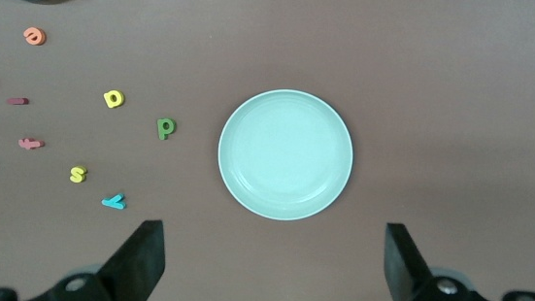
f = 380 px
the blue plate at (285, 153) ahead of fingertips along the gripper's pointing direction = 40.3 centimetres
